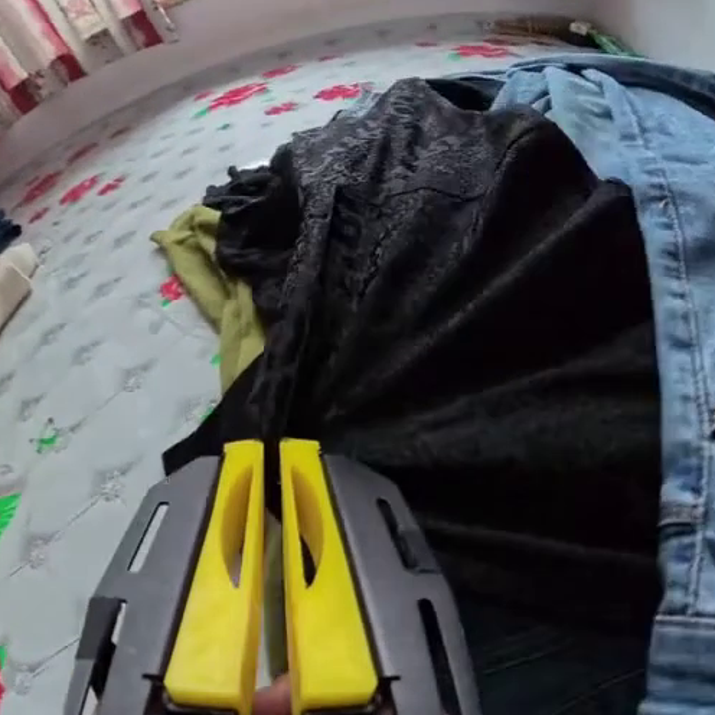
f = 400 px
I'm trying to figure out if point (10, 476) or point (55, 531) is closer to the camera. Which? point (55, 531)
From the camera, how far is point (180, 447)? 317 millimetres
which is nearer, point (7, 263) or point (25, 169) point (7, 263)
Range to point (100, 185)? 833 millimetres
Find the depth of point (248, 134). 782 millimetres
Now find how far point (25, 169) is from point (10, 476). 1588 millimetres
